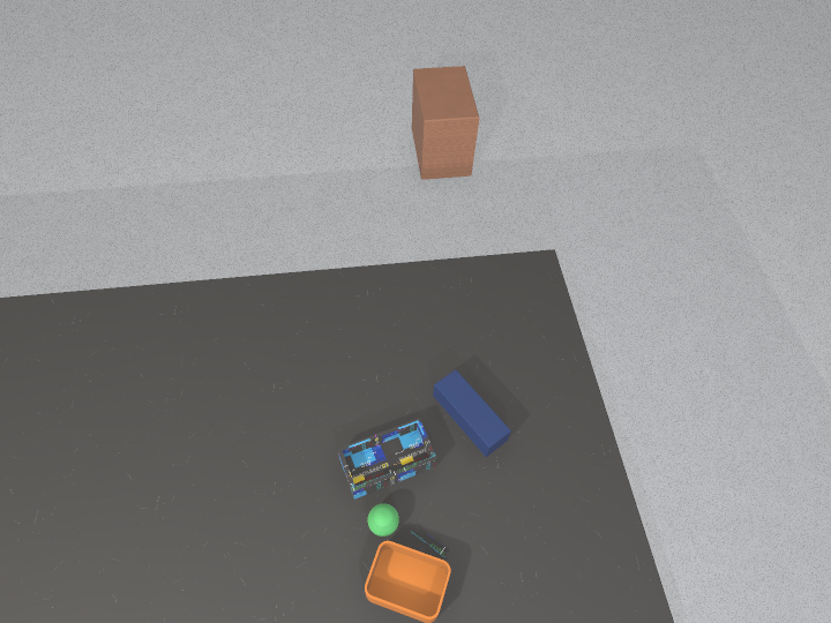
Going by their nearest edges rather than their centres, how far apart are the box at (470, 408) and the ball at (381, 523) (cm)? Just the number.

16.8

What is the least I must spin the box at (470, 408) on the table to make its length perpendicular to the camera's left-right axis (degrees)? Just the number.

40

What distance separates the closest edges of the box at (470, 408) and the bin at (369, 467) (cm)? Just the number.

5.3

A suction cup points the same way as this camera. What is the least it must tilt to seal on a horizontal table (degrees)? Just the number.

33

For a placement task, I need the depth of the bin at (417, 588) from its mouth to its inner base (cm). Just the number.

3.6

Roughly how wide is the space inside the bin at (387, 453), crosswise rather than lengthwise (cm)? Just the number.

6.0

